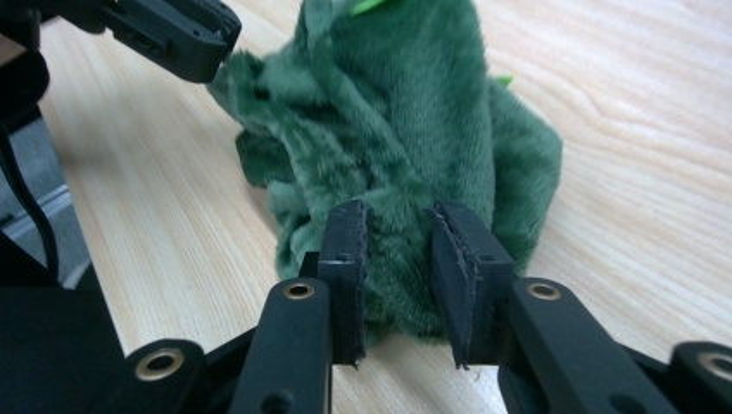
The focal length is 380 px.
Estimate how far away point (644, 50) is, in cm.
21.1
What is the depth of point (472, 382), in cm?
13.4
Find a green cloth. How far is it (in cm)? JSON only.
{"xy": [382, 123], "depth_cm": 10.6}
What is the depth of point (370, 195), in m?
0.104
